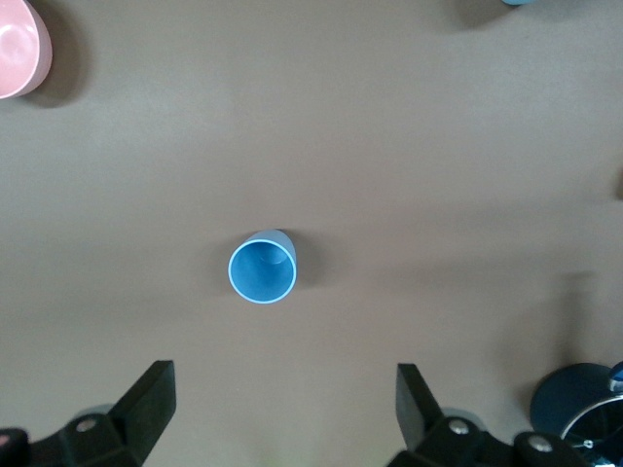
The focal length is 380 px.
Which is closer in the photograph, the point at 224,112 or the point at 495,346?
the point at 224,112

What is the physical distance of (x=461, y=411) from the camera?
1.960 feet

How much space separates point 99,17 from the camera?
1.524 feet

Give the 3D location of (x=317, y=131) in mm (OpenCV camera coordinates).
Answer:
(5, -135, 494)

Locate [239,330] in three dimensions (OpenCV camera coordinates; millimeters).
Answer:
(-112, 144, 569)

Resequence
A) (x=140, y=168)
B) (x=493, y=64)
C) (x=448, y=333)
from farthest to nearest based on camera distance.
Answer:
(x=448, y=333) > (x=140, y=168) > (x=493, y=64)

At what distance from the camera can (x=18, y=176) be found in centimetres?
51.7

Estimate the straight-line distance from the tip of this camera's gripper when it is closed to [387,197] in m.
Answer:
0.383

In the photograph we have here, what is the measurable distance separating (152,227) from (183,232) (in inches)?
1.76

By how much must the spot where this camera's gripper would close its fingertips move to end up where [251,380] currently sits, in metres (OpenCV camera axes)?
(-0.087, 0.170, 0.428)

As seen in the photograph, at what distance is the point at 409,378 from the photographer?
133 millimetres

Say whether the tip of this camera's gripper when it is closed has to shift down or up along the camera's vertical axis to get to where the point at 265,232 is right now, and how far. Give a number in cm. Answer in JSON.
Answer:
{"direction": "up", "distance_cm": 6.4}

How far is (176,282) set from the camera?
1.812 ft

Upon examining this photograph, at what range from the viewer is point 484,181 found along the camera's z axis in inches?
19.89

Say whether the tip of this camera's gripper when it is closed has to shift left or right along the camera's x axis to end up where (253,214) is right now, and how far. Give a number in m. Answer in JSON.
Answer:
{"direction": "left", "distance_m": 0.073}

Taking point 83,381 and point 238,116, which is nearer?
point 238,116

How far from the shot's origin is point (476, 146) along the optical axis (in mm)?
494

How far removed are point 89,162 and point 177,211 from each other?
0.135m

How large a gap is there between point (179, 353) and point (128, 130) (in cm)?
33.6

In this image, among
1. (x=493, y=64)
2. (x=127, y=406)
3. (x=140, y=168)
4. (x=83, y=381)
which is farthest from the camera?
(x=83, y=381)

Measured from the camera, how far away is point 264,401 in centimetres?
60.0

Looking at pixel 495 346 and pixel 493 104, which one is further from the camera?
pixel 495 346

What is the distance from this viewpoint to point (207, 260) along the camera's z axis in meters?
0.542

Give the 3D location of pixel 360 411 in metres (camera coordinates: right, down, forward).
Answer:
(0.075, 0.283, 0.601)

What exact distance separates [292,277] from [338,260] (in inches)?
4.57

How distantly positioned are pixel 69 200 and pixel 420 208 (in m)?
0.489

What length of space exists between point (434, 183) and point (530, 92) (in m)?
0.162
